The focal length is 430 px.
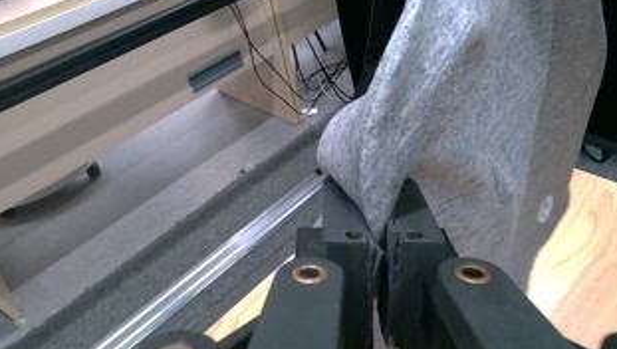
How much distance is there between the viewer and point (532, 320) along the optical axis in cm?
5.9

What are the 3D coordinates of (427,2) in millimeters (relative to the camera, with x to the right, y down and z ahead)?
(26, -37, 92)

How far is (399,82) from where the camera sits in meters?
0.09

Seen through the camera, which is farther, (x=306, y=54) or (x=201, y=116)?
(x=306, y=54)

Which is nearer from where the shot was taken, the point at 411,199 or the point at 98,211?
the point at 411,199

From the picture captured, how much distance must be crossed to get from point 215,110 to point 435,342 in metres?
1.97

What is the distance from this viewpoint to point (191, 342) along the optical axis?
0.199 ft

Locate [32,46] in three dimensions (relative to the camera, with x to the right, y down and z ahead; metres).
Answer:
(-0.650, -0.302, 1.034)

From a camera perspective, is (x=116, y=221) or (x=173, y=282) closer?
(x=173, y=282)

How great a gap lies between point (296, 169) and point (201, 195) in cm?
35.1

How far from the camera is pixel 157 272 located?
1309 millimetres

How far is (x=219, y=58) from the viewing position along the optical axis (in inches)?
56.68

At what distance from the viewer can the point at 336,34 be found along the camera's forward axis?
2.35 meters

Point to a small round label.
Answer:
[544, 207]

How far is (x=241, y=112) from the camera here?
192.1 centimetres

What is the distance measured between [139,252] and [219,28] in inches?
29.98

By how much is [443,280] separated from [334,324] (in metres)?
0.02

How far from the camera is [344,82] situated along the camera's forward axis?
1.98 m
